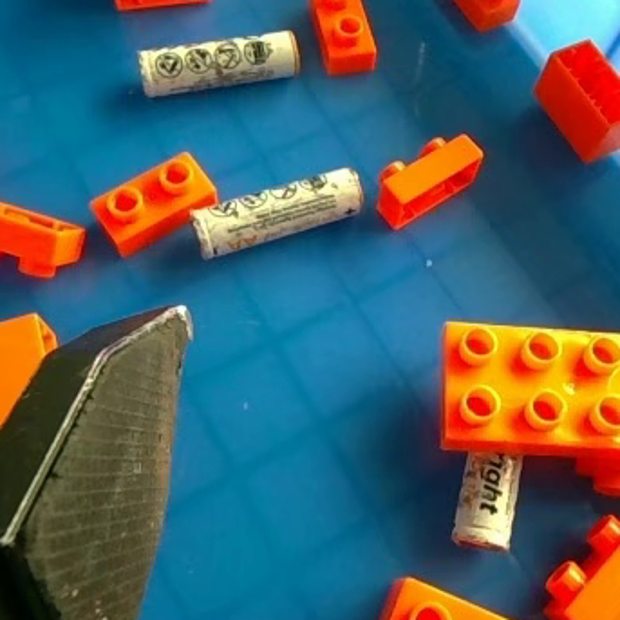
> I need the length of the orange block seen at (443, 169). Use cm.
About 3.3 cm
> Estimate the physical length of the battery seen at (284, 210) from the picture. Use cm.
About 4.5 cm
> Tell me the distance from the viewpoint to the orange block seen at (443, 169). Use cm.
About 19.8 cm
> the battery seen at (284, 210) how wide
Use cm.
About 1.3 cm
